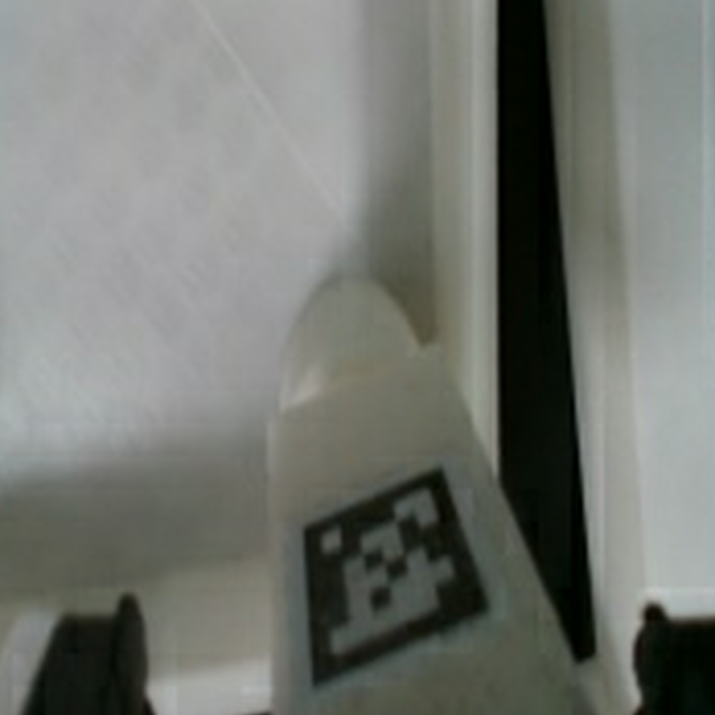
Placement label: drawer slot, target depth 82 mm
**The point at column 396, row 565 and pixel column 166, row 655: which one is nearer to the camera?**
the point at column 396, row 565

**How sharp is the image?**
Blurry and low-resolution

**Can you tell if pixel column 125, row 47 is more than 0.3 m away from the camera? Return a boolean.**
false

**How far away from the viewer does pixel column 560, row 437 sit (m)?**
0.158 m

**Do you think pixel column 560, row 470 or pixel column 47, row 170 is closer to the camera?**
pixel column 47, row 170

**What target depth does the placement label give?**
The label gives a target depth of 82 mm.

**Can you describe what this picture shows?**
A close-up view of a pale, round-ended object with a black-and-white square marker on it, lying in a pale, drawer-like space beside a dark gap, with dark gripper tips at the bottom corners.

